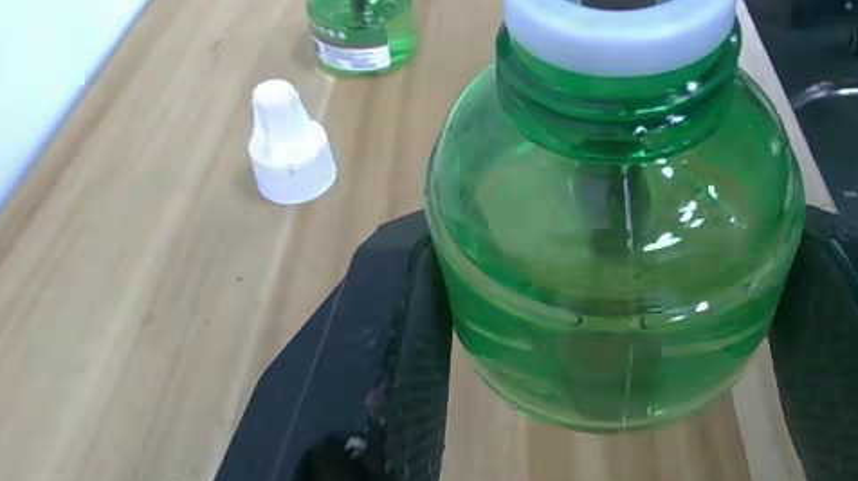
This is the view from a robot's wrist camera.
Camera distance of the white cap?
Around 230mm.

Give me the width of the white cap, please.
Just about 25mm.

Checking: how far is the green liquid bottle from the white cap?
About 184mm, straight-line.

